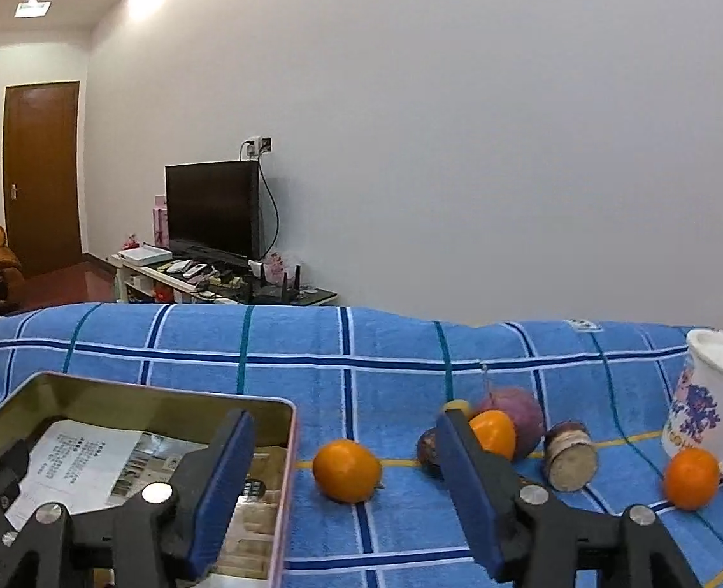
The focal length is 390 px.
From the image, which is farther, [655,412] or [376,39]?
[376,39]

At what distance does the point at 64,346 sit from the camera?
0.261 meters

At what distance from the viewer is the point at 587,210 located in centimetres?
102.5

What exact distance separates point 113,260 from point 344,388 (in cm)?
234.0

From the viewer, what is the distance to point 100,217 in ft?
10.239

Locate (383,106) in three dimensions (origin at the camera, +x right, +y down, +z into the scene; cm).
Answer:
(8.6, -69.4, 133.9)

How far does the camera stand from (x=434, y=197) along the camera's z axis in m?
1.311

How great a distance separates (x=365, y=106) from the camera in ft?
4.526

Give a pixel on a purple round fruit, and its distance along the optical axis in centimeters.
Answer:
(520, 416), 23.0 centimeters

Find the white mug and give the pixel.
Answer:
[721, 406]

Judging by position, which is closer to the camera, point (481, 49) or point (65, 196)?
point (481, 49)

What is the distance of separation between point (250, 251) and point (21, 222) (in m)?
3.230

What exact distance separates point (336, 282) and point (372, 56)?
936 millimetres

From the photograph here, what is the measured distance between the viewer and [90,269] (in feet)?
10.986

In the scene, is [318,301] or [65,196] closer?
[318,301]

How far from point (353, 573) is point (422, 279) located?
127.9 cm

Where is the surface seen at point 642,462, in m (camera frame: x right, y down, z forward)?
(0.225, 0.127, 0.230)

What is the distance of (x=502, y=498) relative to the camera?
75 mm

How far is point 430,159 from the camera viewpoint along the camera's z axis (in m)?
1.286
